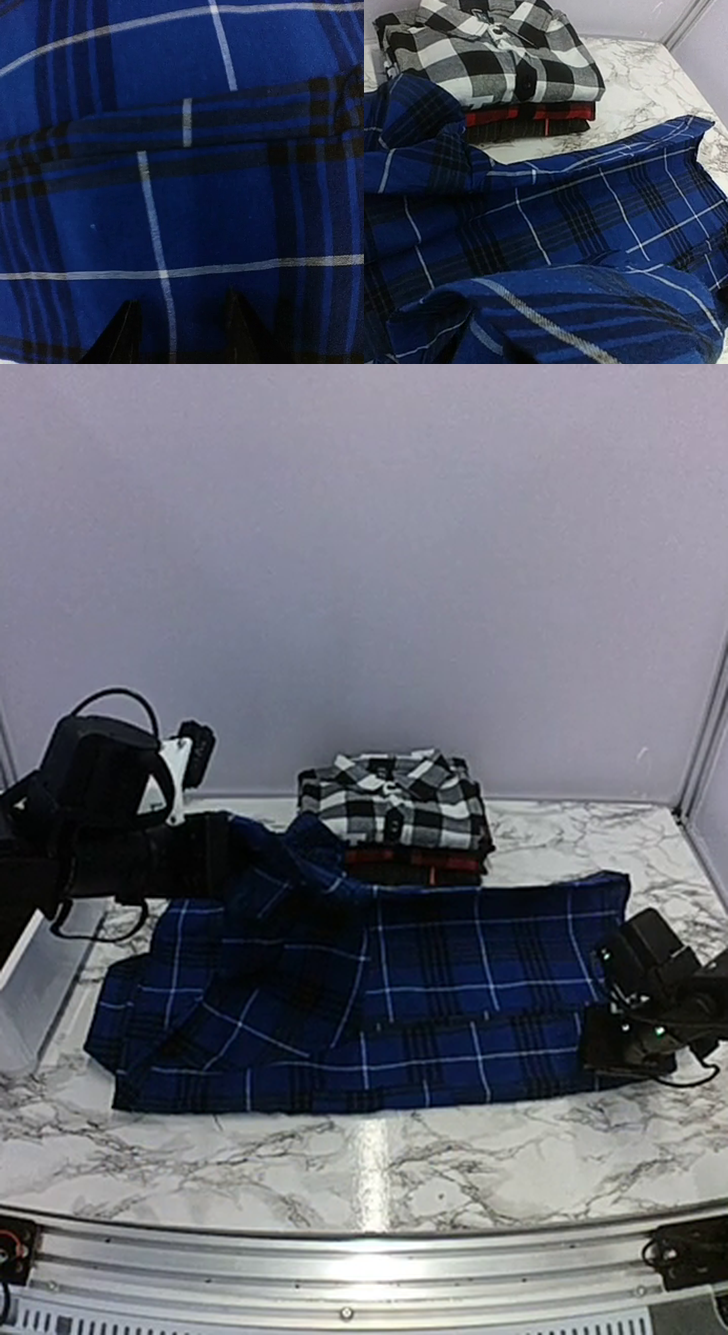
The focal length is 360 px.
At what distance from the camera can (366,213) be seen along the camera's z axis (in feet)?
0.94

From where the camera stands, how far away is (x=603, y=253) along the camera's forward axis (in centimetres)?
40.9

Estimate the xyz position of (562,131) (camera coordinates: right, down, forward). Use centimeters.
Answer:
(2.2, -6.8, 48.1)

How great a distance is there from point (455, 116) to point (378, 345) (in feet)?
0.76

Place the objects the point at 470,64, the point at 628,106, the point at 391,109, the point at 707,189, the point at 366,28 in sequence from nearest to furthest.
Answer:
the point at 391,109 < the point at 470,64 < the point at 366,28 < the point at 707,189 < the point at 628,106

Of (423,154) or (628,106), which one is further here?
(628,106)

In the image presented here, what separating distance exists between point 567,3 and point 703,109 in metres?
0.35

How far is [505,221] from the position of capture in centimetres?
38.6

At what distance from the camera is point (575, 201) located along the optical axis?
0.43 m

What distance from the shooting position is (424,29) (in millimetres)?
377

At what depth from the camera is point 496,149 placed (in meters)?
0.44

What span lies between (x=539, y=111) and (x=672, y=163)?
0.795 ft

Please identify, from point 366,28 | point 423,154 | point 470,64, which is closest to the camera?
point 423,154

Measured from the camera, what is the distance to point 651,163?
0.51 m

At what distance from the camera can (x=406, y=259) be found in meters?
0.32

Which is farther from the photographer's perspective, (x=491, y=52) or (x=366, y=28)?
(x=366, y=28)

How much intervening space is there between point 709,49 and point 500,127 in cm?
59.4

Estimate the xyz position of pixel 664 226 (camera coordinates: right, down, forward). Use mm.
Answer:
(161, 60, 462)

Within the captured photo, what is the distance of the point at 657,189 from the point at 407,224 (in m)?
0.35

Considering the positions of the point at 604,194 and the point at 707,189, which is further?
the point at 707,189

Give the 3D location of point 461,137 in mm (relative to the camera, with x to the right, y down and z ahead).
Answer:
(-80, -42, 327)

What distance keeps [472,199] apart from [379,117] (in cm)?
14.1

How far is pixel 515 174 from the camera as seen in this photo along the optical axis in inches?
12.99
